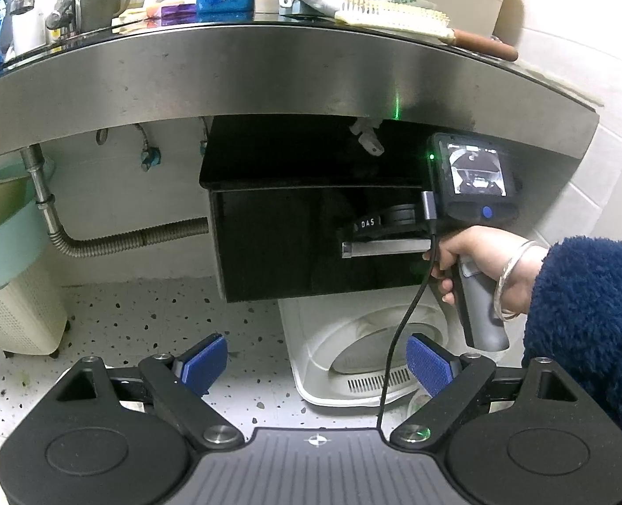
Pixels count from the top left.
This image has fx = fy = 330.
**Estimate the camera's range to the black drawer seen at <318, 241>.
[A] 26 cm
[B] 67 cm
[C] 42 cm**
C

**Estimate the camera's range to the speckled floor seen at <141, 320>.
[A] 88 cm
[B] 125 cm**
A

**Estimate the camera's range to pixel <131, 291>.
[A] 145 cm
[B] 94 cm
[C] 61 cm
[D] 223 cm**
B

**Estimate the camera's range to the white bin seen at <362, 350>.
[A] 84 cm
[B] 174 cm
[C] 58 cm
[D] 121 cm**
C

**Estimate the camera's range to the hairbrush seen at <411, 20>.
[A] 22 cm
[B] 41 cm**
A

